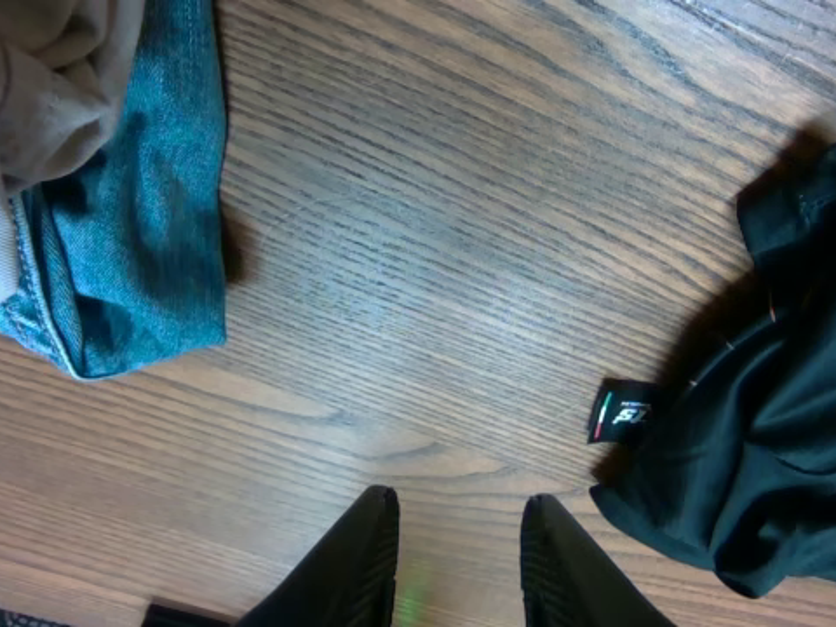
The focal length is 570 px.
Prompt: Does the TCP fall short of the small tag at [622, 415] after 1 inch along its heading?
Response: Yep.

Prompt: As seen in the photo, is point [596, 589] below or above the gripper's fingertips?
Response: Below.

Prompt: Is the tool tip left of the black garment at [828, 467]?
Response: Yep.

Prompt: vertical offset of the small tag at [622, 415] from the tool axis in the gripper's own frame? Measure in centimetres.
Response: down 5

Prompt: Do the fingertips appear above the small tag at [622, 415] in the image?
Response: Nope.

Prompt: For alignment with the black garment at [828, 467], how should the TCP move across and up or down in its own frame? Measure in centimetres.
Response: right 11 / down 4

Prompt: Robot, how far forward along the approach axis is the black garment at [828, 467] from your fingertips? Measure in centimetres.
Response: 6

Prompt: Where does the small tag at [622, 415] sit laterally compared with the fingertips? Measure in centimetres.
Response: right 6

